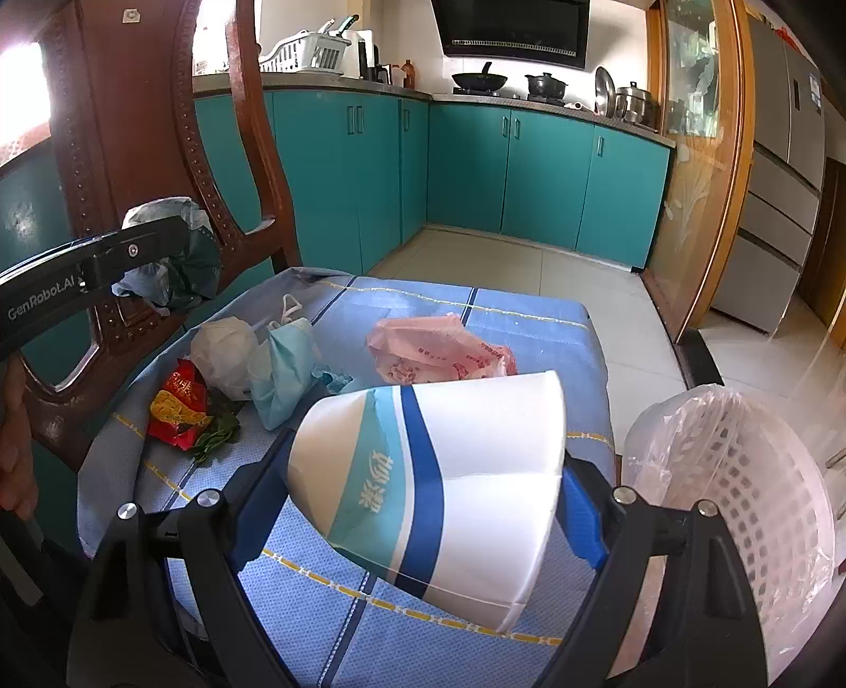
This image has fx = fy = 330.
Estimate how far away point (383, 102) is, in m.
0.994
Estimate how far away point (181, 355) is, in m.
0.278
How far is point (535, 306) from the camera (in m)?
0.378
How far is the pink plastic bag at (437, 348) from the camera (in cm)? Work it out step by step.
Real size ≈ 9.1 cm
Edges: (371, 353), (494, 344)
Apparent size = sqrt((494 - 371)^2 + (353 - 344)^2) = 123 px
Distance from the camera = focal length * real size / apparent size = 330 * 9.1 / 123 = 24.4 cm
